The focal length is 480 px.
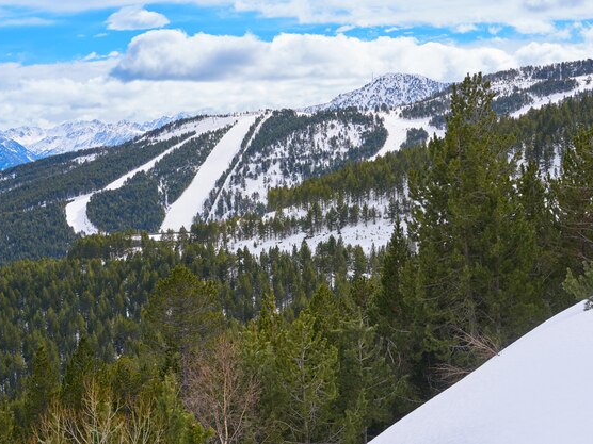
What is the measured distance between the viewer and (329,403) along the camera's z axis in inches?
930

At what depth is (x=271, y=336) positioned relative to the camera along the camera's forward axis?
28792 mm

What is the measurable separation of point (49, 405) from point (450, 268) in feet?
122

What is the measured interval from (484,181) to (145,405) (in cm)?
2269

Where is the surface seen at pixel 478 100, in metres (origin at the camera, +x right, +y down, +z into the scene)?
(9.32, -6.23, 24.22)

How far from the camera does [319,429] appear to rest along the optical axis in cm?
2392

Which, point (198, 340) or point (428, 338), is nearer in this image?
point (428, 338)

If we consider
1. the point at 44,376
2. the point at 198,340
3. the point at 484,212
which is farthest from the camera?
the point at 44,376

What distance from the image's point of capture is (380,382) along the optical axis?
23.6 m

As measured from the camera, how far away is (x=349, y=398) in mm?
24771

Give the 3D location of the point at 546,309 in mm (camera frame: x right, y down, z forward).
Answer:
(11860, 4149, 22347)

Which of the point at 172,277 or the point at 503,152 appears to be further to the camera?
the point at 172,277

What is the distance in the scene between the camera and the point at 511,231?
69.6 feet

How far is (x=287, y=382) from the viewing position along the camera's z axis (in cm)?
2292

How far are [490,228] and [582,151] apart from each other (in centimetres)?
746

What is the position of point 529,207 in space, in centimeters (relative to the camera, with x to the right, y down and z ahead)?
(1342, -86, 2715)

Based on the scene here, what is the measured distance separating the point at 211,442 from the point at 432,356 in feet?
42.0

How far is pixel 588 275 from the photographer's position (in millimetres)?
15491

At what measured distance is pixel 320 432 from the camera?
79.6 ft

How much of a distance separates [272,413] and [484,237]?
1273 centimetres

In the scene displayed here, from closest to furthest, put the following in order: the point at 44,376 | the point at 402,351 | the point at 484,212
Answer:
the point at 484,212
the point at 402,351
the point at 44,376

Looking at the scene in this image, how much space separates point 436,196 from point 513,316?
6.44 meters

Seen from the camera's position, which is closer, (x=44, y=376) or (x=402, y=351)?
(x=402, y=351)
